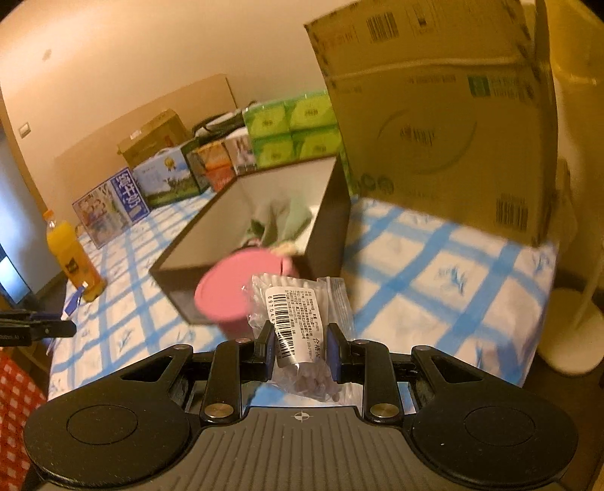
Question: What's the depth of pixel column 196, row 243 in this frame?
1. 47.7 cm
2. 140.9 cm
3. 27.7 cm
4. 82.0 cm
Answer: 1. 47.7 cm

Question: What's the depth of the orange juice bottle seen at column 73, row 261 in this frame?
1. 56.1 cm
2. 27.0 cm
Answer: 1. 56.1 cm

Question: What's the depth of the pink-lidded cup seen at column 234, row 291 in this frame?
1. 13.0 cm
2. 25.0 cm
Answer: 2. 25.0 cm

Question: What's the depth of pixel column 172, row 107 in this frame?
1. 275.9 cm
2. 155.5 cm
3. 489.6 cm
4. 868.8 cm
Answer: 2. 155.5 cm

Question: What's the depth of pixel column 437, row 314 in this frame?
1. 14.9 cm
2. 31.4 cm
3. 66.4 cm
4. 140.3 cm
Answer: 2. 31.4 cm

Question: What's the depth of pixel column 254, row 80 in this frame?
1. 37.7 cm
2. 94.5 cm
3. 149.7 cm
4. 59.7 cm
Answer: 3. 149.7 cm

